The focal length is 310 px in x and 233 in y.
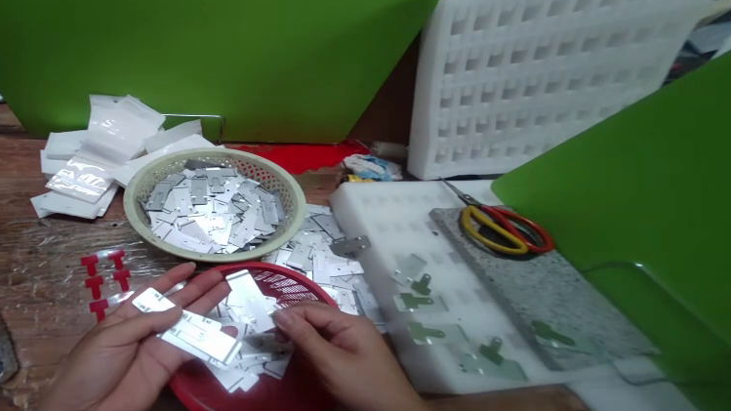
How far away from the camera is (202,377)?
292 millimetres

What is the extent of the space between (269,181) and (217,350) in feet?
1.003

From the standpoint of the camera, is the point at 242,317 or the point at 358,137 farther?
the point at 358,137

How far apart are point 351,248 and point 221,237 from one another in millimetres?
184

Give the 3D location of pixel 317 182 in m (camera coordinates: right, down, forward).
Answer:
(-0.082, -0.056, 0.585)

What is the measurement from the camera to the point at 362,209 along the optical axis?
493mm

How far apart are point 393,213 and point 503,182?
18.7 centimetres

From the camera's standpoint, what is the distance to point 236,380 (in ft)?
1.018

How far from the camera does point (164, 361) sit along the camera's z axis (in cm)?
19.9

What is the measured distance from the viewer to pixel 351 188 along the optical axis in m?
0.516

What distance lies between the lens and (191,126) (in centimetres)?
46.4

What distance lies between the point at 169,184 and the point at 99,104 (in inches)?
8.01

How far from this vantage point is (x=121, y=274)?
315 mm

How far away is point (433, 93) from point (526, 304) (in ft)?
1.230

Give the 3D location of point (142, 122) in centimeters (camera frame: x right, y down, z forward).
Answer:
(-32.9, -17.5, 39.0)

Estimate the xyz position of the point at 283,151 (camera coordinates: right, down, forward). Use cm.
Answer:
(-14.8, -14.1, 60.2)

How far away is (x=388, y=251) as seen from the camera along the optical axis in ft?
1.486

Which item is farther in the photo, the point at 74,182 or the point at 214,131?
the point at 214,131

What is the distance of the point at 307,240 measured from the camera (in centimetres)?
46.7

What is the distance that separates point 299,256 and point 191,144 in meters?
0.297
